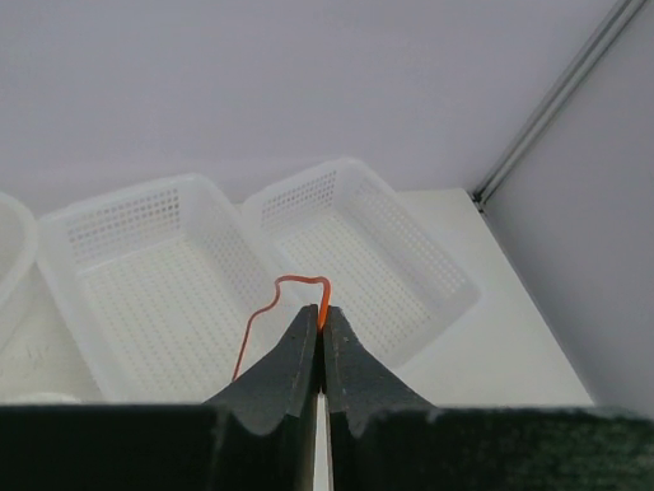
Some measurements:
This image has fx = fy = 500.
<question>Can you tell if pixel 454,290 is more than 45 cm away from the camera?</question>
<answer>Yep.</answer>
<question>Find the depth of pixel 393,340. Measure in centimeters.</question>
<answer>80.9</answer>
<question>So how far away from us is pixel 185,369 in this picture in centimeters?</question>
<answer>68.0</answer>
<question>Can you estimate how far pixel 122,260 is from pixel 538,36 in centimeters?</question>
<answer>75.6</answer>
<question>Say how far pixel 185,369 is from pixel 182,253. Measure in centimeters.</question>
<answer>19.9</answer>
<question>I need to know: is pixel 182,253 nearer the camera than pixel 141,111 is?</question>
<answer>Nope.</answer>
